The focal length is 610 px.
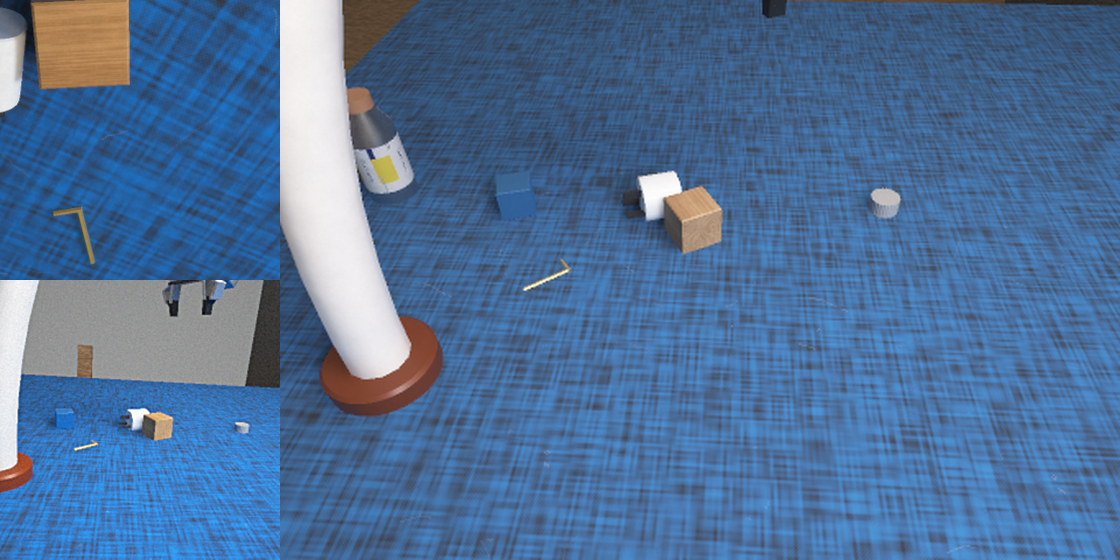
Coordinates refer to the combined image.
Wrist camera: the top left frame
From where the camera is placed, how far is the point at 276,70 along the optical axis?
342mm

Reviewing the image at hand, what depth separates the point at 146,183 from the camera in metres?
0.377

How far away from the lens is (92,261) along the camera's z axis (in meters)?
0.404

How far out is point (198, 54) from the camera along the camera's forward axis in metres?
0.332

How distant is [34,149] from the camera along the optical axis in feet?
1.167

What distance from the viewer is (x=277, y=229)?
1.336 ft

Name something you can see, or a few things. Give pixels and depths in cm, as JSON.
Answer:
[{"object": "block", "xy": [81, 28], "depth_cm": 27.2}, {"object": "hex key", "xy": [82, 226], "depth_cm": 38.7}]
